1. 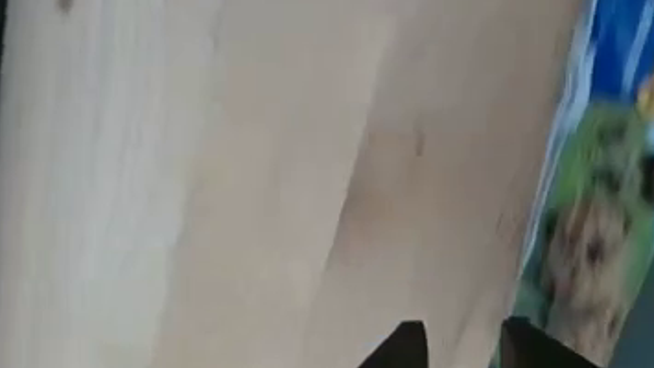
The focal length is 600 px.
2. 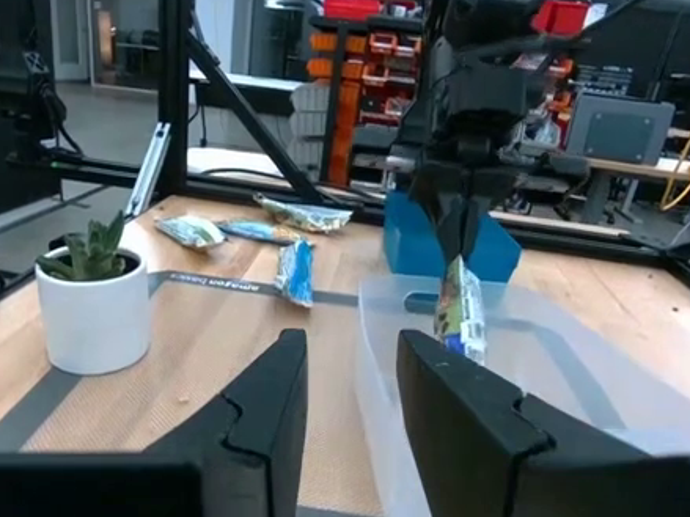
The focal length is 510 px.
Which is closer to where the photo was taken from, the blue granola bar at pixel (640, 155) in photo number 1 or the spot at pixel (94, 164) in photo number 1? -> The blue granola bar at pixel (640, 155) in photo number 1, it seems.
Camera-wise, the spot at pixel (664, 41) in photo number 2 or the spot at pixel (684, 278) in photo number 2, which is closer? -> The spot at pixel (684, 278) in photo number 2 is closer.
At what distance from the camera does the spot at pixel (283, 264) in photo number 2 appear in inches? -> I'd estimate 21 inches.
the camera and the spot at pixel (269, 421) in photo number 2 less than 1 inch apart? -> No.
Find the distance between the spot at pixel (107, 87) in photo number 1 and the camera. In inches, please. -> That's 7 inches.
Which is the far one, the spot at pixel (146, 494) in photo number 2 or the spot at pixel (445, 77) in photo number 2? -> It's the spot at pixel (445, 77) in photo number 2.
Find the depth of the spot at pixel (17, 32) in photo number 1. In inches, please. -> Roughly 7 inches from the viewpoint.
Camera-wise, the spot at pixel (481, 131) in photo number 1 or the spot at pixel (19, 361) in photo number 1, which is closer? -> That's the spot at pixel (481, 131) in photo number 1.
